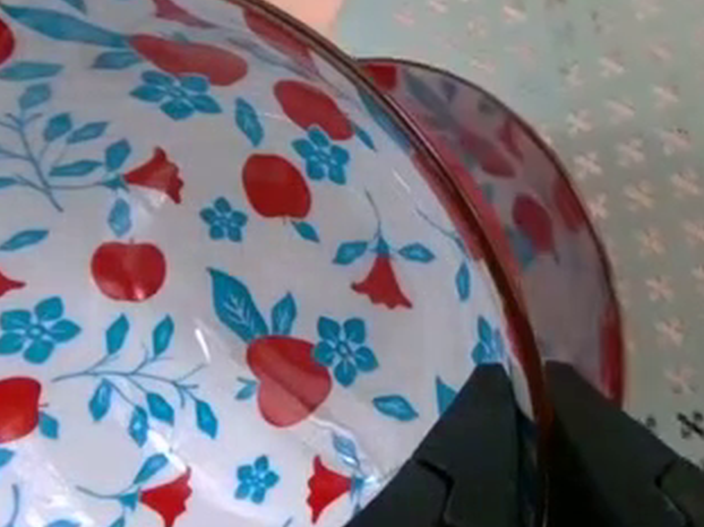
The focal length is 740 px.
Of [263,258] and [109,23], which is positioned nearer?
[109,23]

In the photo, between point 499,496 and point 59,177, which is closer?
point 499,496

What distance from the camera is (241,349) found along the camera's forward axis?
0.158m

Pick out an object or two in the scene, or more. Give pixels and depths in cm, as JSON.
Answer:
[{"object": "floral bowl", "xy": [152, 290], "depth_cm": 16.2}]

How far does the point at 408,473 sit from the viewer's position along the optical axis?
70 millimetres

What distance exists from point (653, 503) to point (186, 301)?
0.117 metres

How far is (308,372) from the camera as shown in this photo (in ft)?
0.497

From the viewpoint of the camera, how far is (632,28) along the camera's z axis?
0.550ft

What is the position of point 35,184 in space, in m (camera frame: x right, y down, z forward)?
(-0.062, -0.016, 0.157)

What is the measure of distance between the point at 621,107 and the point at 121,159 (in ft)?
0.370

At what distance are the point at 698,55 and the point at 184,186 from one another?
0.116m

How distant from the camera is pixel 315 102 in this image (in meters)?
0.127

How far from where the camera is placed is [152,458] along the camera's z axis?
16.0cm

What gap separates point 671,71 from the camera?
162 mm

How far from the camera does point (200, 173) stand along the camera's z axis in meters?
0.149

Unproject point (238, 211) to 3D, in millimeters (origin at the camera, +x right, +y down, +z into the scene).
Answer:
(-22, -10, 150)

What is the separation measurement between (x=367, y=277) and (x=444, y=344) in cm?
2.0
